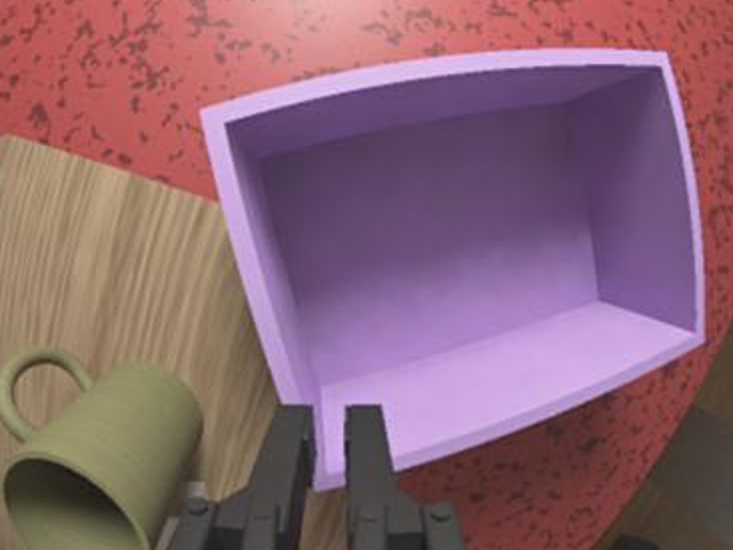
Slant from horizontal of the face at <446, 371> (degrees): 90
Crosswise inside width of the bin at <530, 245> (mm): 131
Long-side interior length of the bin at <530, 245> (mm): 187
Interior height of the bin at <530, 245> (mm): 87
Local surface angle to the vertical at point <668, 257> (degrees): 0
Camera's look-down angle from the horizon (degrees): 79
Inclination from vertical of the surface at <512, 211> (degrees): 90
